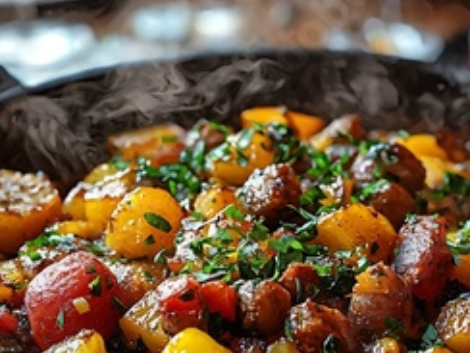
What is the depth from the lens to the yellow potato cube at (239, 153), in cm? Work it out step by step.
Edge pixels: (209, 178), (268, 136)
Physical span parallel to the image plane ≈ 3.0 cm
Span in pixels = √((268 - 209)² + (178 - 136)²) = 72 px
Focal length ≈ 1190 px
Distance = focal length · physical span / span in pixels = 1190 · 3.0 / 72 = 49.6 cm
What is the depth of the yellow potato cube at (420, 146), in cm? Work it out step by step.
Edge pixels: (399, 140), (447, 159)
Physical span parallel to the image plane ≈ 2.4 cm
Span in pixels = √((447 - 399)² + (159 - 140)²) = 52 px
Distance = focal length · physical span / span in pixels = 1190 · 2.4 / 52 = 54.9 cm
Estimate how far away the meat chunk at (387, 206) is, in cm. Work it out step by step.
Edge pixels: (369, 185), (406, 217)
Physical span parallel to the image plane ≈ 1.9 cm
Span in pixels = √((406 - 369)² + (217 - 185)²) = 49 px
Distance = focal length · physical span / span in pixels = 1190 · 1.9 / 49 = 46.1 cm
